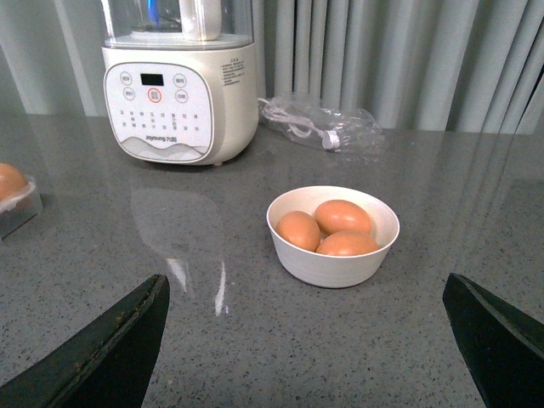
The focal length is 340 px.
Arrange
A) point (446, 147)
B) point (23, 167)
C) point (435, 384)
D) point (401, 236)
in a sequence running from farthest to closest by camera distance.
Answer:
point (446, 147) > point (23, 167) > point (401, 236) > point (435, 384)

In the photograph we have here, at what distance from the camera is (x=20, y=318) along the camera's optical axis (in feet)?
0.866

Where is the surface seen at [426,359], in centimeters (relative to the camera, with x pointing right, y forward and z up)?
(10.8, 23.6, -10.6)

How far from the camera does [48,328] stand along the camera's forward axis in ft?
0.840

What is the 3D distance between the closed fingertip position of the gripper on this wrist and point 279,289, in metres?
0.200

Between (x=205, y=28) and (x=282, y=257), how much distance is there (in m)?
0.306

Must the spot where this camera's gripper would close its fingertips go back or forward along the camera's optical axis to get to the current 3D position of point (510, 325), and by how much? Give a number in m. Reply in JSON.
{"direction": "back", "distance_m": 0.025}

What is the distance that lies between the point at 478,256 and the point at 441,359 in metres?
0.146

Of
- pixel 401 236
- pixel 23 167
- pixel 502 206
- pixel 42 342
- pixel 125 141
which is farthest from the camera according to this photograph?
pixel 23 167

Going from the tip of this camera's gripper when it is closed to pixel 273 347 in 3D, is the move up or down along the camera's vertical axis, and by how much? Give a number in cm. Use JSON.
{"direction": "down", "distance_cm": 7.8}

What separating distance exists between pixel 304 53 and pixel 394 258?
462 millimetres

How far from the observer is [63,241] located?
351 millimetres

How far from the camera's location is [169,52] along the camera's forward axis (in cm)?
40.8

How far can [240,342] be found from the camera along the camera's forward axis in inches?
9.72

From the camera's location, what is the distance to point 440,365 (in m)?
0.231

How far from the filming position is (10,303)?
0.908ft

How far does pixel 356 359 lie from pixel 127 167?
432 mm

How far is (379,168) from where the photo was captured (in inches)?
20.52

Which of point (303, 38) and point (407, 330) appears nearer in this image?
point (407, 330)

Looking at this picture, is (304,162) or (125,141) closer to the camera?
(125,141)

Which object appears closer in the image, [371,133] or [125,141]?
[125,141]

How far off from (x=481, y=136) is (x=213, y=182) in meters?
0.540

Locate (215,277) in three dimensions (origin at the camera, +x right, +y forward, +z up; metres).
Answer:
(-0.052, 0.306, -0.063)

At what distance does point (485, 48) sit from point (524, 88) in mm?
109

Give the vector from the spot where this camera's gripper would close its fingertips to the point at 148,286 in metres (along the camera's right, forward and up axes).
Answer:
(-0.041, -0.011, 0.002)

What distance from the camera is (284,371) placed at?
22.7cm

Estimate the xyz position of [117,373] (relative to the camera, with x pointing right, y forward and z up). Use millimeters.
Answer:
(-34, 73, -36)
